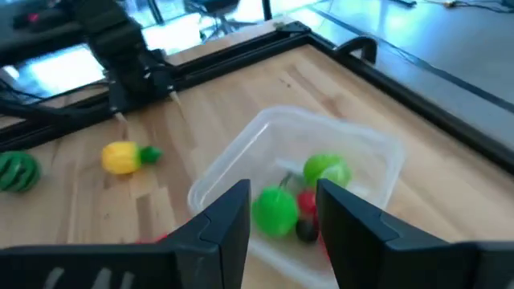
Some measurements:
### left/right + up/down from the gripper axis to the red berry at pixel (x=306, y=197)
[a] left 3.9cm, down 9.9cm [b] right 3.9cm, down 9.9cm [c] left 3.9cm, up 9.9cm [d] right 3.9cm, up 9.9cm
[b] right 3.9cm, down 9.9cm

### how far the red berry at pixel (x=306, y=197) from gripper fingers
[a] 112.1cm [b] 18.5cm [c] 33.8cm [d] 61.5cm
[b] 18.5cm

